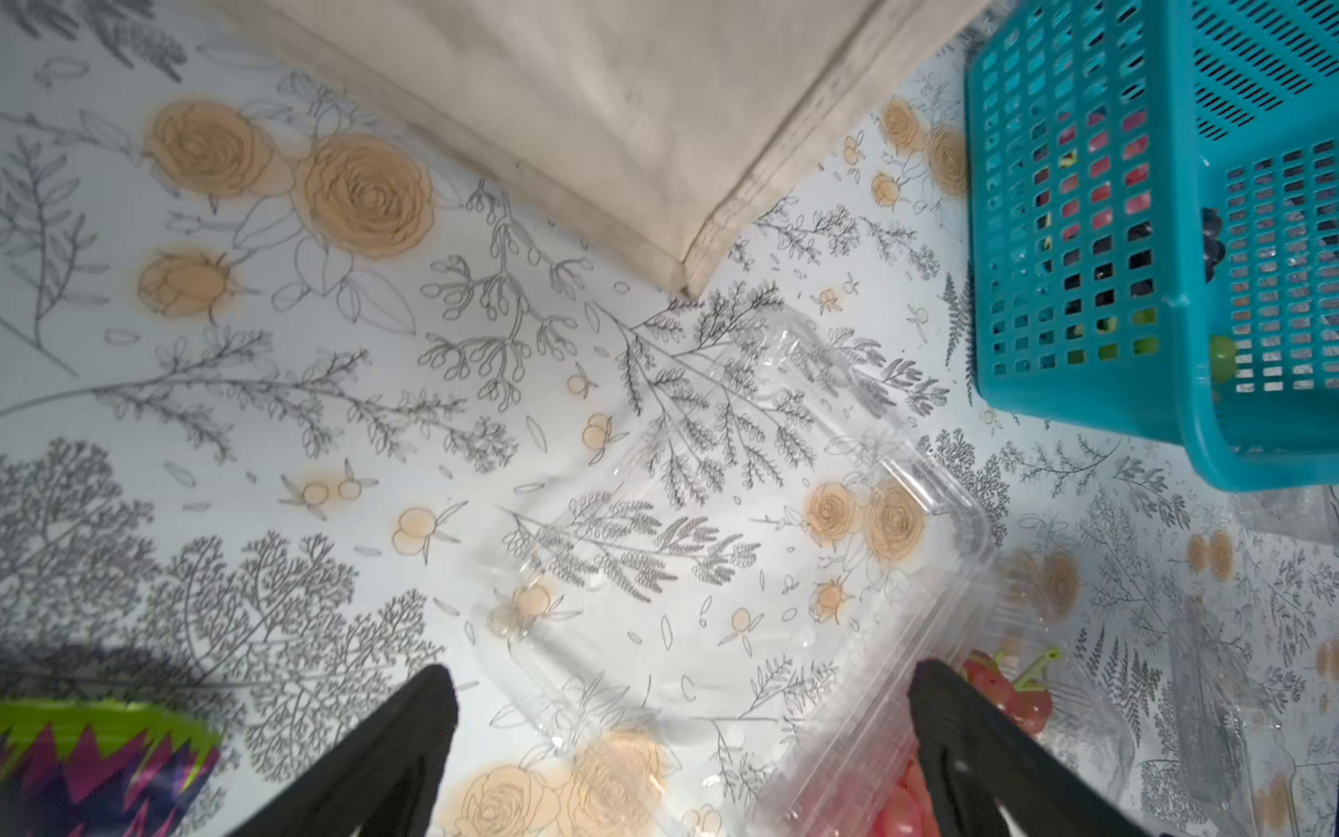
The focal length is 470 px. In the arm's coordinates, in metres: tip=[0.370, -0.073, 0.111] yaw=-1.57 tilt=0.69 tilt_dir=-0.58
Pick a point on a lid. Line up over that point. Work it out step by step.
Lid: pixel (724, 508)
Going straight down, the gripper lands at: (575, 578)
Offset right in the picture ≈ 0.064 m
Offset up in the picture ≈ 0.023 m
Picture right, in the arm's axes = (cos(yaw), sin(yaw)) = (cos(-1.57), sin(-1.57)) = (0.001, -1.000)
Picture up, in the arm's axes = (-sin(yaw), cos(yaw)) = (1.000, 0.001)
Move = offset right * picture right + offset up * picture up = 0.064 * (0.001, -1.000) + 0.023 * (1.000, 0.001) = (0.023, -0.064) m
New position = tip + move = (0.370, -0.073) + (0.023, -0.064) = (0.393, -0.137) m
Length of the move = sqrt(0.023^2 + (-0.064)^2) = 0.068 m
Lined up before the move (within 0.02 m)? 0.068 >= 0.02, so no
